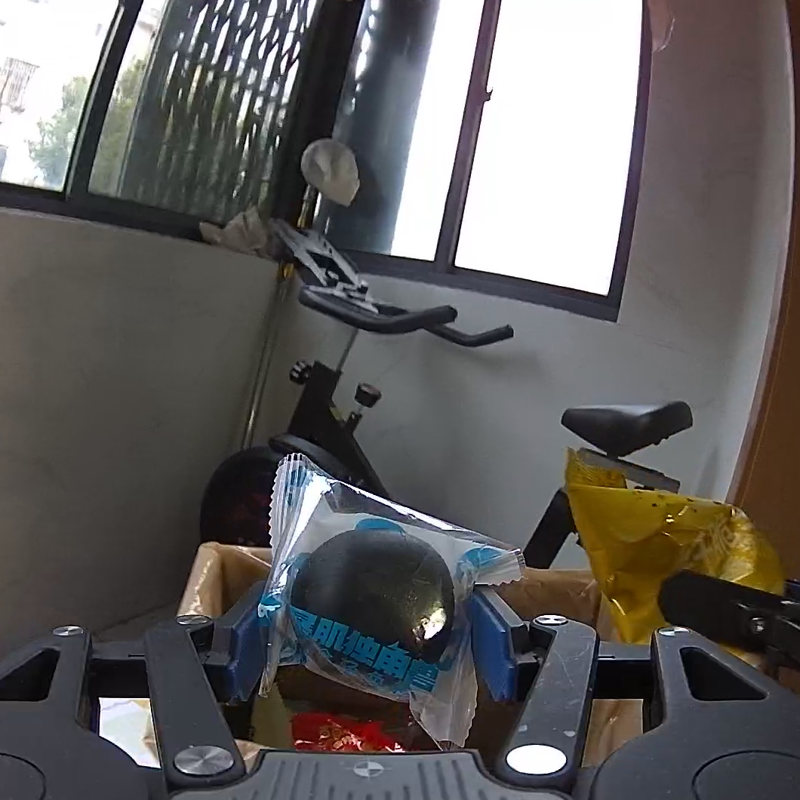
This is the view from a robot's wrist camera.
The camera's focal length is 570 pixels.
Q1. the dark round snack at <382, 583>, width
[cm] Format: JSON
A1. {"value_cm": 3.8}

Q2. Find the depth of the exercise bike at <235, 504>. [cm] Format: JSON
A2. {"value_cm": 135.0}

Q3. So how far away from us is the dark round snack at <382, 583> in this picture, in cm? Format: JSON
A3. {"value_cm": 13.5}

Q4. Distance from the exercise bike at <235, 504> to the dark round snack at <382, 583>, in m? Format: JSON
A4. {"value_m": 1.263}

